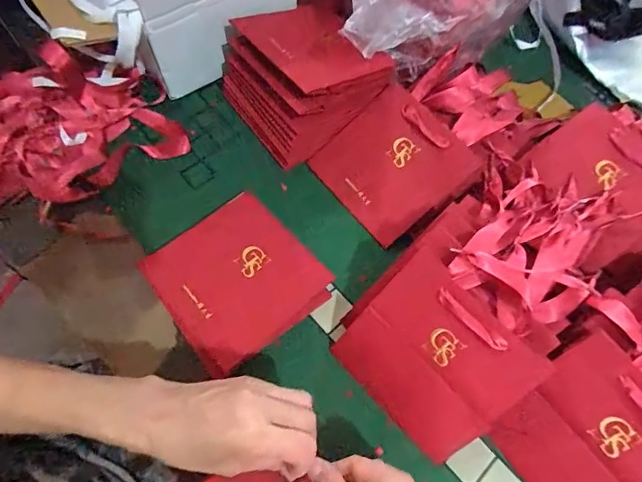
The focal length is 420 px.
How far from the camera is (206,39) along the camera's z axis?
0.484m

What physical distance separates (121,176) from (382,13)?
1.047 feet

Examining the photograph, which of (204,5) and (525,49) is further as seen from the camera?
(525,49)

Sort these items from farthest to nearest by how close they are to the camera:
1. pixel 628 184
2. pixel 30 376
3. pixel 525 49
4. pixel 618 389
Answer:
pixel 525 49 → pixel 628 184 → pixel 618 389 → pixel 30 376

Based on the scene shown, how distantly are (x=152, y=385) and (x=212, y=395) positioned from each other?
0.051 meters

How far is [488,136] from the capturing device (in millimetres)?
463

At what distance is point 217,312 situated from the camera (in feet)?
1.328

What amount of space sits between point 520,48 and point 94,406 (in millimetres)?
667

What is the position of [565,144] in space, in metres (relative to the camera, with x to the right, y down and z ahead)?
(0.269, -0.107, 0.464)

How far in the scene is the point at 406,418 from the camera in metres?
0.384

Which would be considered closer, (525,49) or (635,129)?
(635,129)

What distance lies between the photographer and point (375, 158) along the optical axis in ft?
1.555

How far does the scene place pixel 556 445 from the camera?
35.9 cm

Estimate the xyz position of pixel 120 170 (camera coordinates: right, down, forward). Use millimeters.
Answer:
(-221, -78, 463)

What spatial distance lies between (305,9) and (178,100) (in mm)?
190

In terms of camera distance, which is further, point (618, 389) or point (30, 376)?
point (618, 389)

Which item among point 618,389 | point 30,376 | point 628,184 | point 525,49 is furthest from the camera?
point 525,49

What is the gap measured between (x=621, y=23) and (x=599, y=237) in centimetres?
34.7

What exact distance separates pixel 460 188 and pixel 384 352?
0.644ft

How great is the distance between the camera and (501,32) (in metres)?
0.559

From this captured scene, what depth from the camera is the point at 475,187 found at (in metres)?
0.455

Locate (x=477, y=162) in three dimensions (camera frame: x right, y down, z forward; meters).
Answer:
(0.170, -0.085, 0.456)

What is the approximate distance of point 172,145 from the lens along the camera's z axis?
1.599ft
